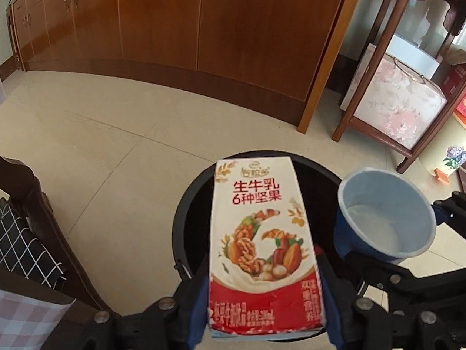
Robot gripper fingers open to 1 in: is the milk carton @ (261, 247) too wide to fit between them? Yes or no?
yes
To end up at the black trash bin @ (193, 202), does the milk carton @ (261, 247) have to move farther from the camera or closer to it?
farther
